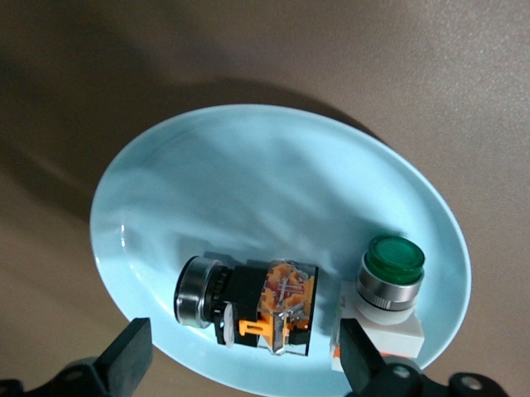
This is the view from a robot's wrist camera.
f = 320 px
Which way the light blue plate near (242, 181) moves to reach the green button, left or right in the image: right.
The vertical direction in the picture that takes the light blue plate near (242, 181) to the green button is down.
